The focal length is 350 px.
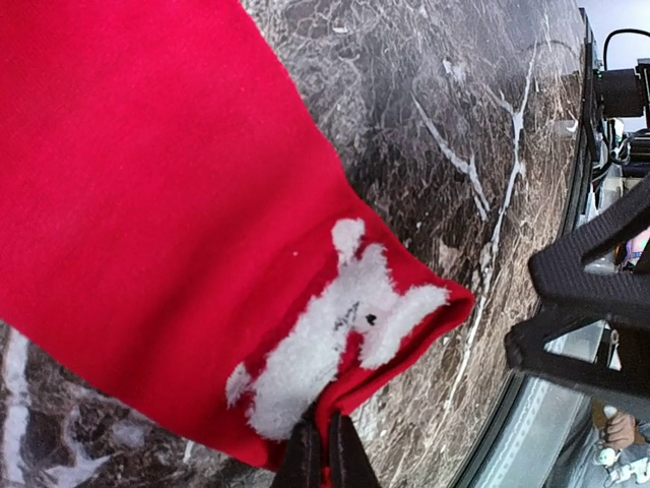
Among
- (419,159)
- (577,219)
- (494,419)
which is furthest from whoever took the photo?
(577,219)

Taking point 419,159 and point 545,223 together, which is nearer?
point 419,159

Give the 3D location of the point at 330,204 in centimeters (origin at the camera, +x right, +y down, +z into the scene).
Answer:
(0.4, -1.0, 9.0)

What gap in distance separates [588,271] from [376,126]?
0.076 meters

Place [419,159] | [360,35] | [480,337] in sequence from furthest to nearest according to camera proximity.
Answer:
[480,337]
[419,159]
[360,35]

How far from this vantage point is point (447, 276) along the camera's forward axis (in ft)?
0.439

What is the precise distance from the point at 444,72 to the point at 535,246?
0.138 meters

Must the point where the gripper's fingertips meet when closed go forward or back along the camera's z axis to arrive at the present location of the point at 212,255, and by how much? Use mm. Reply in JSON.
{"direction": "back", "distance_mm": 19}

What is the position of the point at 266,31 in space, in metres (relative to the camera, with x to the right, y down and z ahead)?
(-0.013, -0.055, 0.078)

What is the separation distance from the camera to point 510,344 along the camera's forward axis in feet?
0.352

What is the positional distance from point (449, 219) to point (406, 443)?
0.099 metres

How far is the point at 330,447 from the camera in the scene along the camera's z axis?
7.3cm

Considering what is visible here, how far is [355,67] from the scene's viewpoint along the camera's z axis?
9.6cm

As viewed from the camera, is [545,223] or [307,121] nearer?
[307,121]

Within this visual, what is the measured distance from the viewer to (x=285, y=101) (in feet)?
0.258

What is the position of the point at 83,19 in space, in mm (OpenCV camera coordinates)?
(-44, -42, 46)

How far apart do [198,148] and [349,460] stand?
0.237 ft

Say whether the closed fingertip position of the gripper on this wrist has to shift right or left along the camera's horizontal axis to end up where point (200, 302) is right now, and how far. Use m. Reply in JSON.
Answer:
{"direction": "left", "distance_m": 0.027}

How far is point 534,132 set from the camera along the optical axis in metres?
0.186

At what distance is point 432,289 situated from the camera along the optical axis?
0.321 feet

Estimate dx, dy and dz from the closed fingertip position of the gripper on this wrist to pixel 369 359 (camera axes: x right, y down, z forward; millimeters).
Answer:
(12, -21, 1)

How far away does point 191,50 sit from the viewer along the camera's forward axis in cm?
6.1

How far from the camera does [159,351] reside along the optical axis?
6.6 cm

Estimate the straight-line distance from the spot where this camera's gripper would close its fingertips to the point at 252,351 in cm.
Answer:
3.4

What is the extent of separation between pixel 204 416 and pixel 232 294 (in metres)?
0.031

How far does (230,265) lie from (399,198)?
2.48 inches
